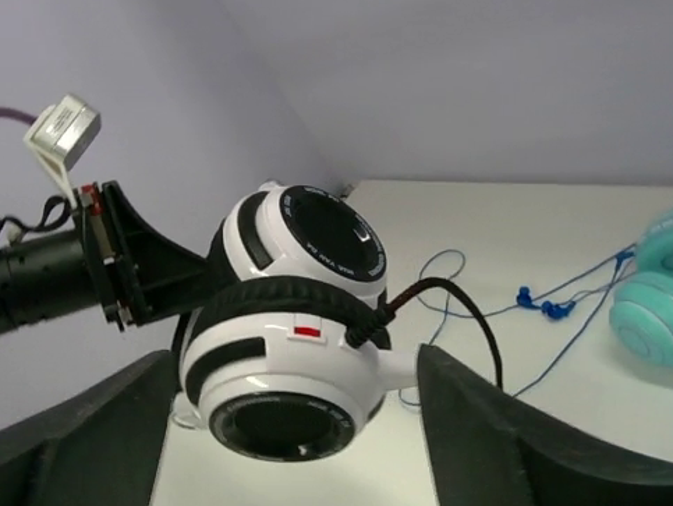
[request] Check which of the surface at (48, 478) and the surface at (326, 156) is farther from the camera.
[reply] the surface at (326, 156)
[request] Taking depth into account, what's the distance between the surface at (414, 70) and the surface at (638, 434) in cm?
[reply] 52.0 cm
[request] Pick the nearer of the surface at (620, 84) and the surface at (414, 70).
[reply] the surface at (620, 84)
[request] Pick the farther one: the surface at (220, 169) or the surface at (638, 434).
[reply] the surface at (220, 169)
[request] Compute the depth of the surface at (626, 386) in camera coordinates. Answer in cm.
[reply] 50.2 cm
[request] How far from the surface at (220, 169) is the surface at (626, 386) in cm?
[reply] 67.4 cm
